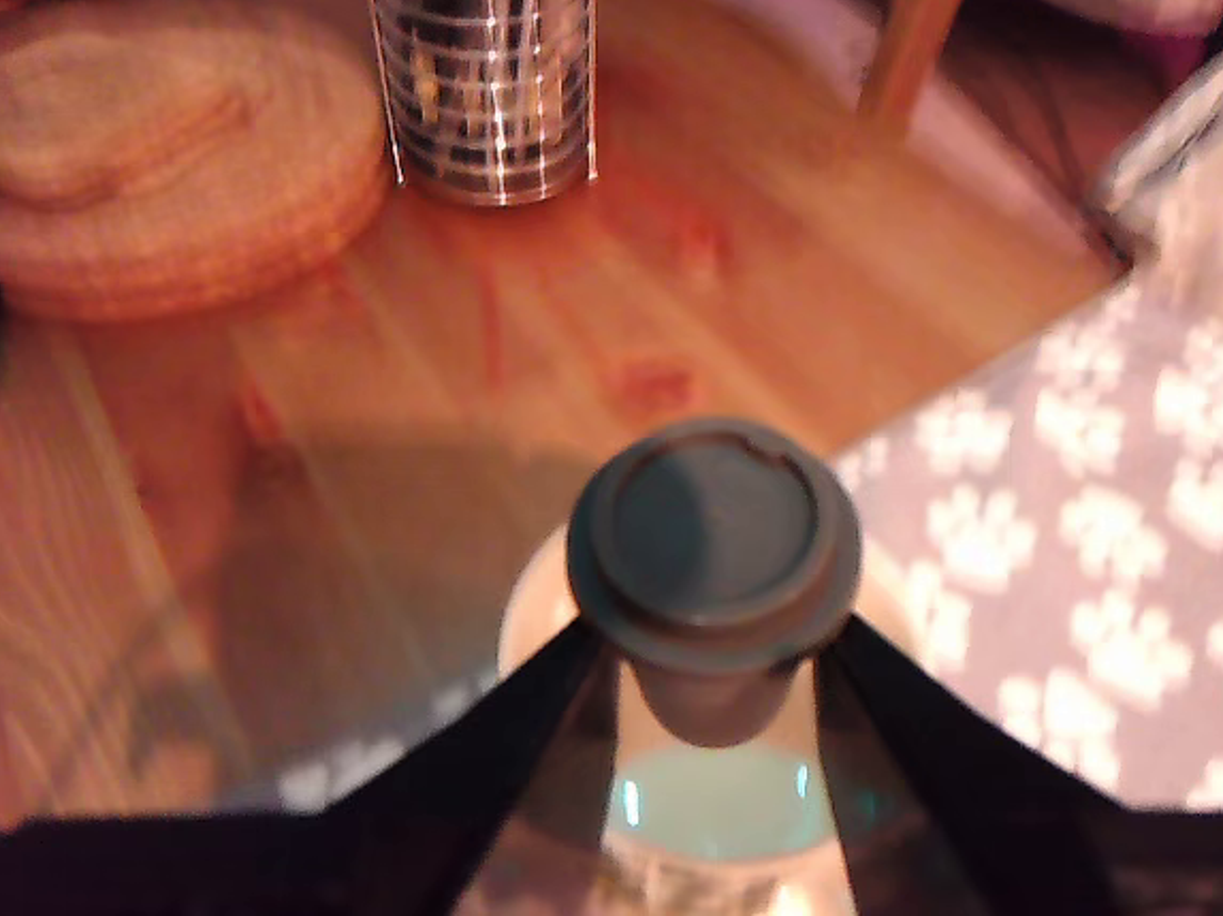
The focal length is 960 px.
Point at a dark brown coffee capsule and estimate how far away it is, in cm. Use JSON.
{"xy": [713, 528], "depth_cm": 11.2}
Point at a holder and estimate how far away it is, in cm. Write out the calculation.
Location: (479, 41)
Edges: (376, 49), (594, 49)
Size in the image = 594 − 376 = 218 px
Real size ≈ 8.7 cm
Distance from the camera = focal length × real size / size in the image = 960 × 8.7 / 218 = 38.3 cm
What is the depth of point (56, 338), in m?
0.34
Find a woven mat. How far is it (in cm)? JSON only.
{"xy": [178, 156], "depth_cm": 36.4}
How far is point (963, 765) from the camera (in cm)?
8.3
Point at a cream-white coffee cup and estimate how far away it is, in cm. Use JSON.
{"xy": [532, 616], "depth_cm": 19.0}
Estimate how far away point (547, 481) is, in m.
0.31
